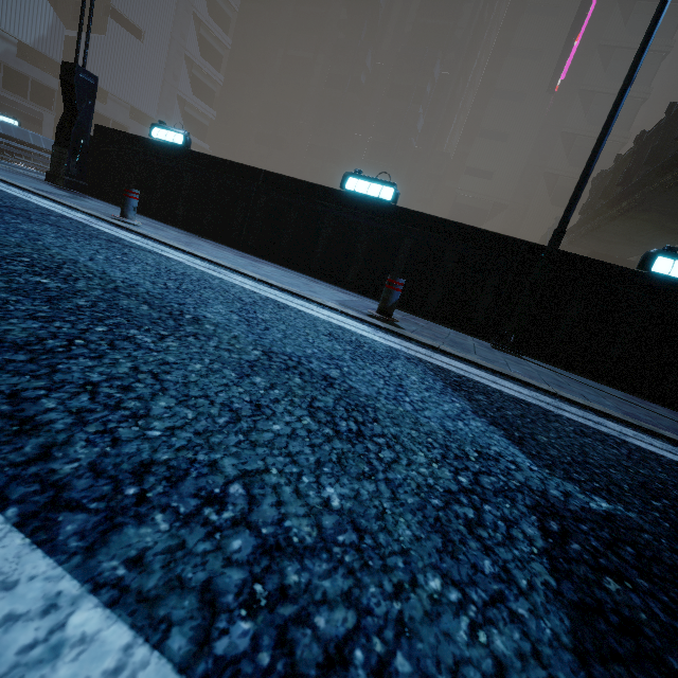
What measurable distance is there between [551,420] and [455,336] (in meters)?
3.26

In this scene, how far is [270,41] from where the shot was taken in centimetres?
6719

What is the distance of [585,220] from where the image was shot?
25.2 metres

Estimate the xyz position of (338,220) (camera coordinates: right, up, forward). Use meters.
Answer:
(-0.01, 2.59, 7.45)

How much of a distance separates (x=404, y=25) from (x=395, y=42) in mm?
2756

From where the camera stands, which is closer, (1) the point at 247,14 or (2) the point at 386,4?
(2) the point at 386,4

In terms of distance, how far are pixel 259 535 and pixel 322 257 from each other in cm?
730

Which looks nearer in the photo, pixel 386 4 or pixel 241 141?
pixel 386 4

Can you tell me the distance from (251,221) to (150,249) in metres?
4.53

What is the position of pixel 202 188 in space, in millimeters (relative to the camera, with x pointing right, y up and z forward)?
(-3451, 3827, 8594)

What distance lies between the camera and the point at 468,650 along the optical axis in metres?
0.63

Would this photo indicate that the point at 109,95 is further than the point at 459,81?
No

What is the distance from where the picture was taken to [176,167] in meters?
8.81

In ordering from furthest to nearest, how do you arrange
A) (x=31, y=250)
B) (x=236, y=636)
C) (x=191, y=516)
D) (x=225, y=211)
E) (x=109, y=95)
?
(x=109, y=95) > (x=225, y=211) > (x=31, y=250) > (x=191, y=516) > (x=236, y=636)

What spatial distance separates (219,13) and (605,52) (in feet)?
202

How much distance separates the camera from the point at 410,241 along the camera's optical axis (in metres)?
6.96

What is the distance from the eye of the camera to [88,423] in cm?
89

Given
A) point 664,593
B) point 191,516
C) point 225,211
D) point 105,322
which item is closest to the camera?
point 191,516

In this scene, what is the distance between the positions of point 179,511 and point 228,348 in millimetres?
1091

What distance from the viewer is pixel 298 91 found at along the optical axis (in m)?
65.4

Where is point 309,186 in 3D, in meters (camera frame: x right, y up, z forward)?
(-0.67, 3.48, 7.75)

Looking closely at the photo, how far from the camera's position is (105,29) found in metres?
44.5

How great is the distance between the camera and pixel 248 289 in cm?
355
